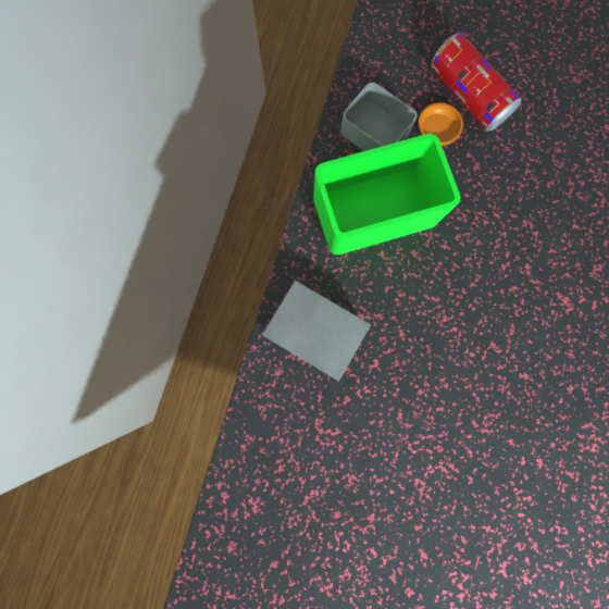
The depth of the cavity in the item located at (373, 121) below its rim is 3cm.
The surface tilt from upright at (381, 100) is 1 deg.
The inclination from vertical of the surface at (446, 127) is 90 deg.
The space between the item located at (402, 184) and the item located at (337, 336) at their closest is 7cm.
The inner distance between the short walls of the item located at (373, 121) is 8cm.
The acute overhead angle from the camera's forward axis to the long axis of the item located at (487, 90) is 39 deg.
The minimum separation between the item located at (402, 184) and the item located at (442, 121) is 4cm.
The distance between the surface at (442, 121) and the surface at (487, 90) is 7cm.
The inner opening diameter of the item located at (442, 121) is 6cm.
